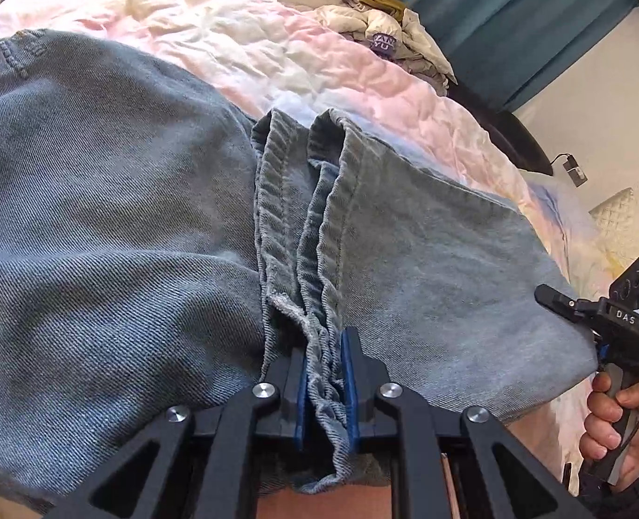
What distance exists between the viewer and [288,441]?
6.4 centimetres

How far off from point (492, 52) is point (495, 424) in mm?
1880

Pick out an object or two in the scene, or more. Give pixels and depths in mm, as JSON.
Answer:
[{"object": "pink quilted bed", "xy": [277, 55], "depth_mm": 292}]

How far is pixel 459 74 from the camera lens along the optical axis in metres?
1.281

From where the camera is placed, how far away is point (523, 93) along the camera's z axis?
128.6 cm

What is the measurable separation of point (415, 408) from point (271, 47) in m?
0.401

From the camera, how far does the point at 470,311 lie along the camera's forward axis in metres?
0.188

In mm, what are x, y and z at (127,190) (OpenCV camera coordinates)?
(-80, -29, 98)

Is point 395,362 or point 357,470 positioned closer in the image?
point 357,470

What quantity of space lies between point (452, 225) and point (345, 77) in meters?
0.277

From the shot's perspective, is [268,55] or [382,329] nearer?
[382,329]

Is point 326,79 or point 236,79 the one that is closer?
point 236,79

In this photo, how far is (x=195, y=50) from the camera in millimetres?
214

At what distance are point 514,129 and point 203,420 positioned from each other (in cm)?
196.7

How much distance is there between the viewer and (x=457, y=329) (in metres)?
0.172

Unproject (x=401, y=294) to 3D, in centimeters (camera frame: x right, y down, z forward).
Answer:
(4.9, 2.1, 16.7)

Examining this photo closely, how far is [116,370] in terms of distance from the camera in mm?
64

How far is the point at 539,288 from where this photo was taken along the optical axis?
0.219 m
